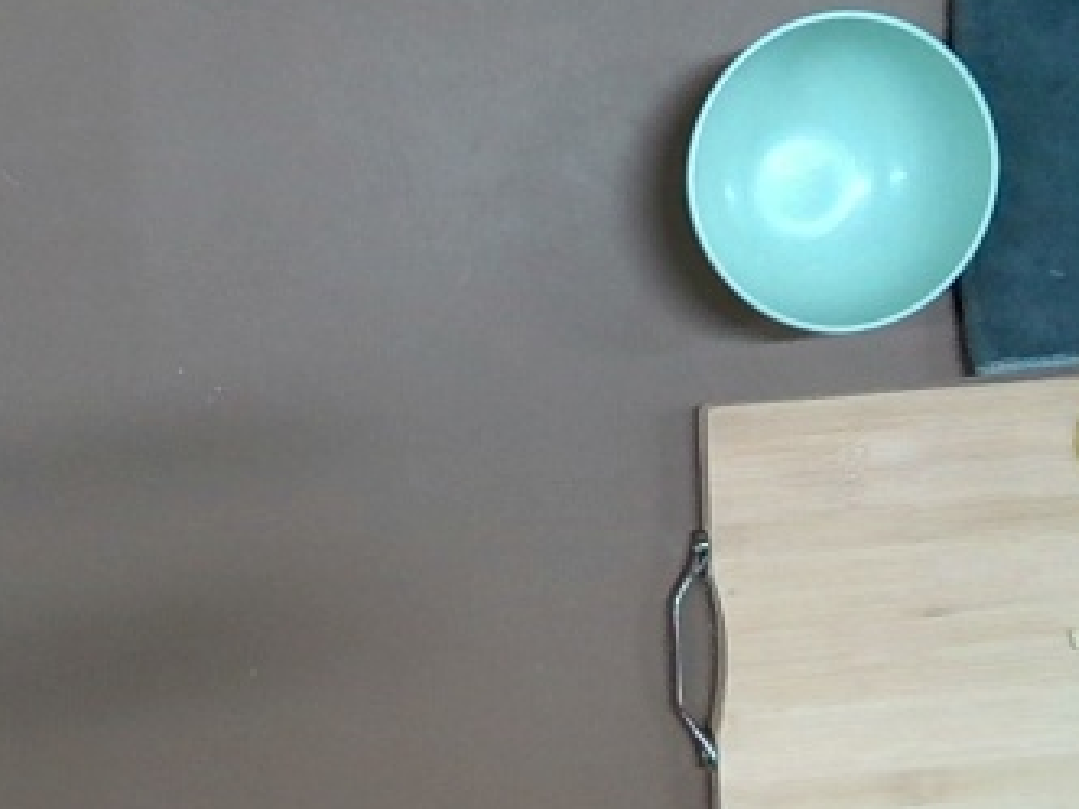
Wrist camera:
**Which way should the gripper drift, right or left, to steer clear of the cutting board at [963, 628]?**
left

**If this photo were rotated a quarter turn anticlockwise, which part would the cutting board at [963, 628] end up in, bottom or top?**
top

